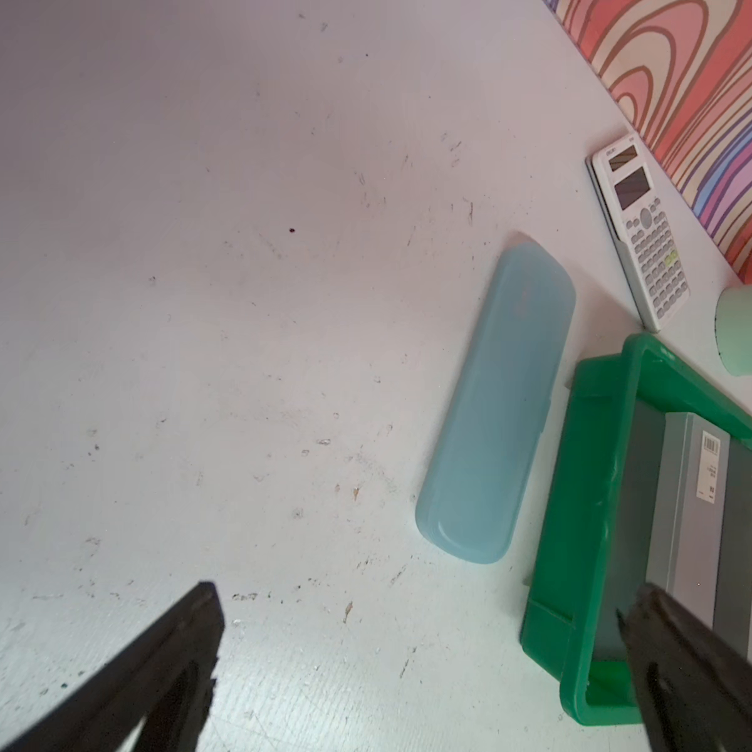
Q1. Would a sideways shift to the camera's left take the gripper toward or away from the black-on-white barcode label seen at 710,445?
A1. Away from

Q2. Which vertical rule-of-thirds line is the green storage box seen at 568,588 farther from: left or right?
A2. Left

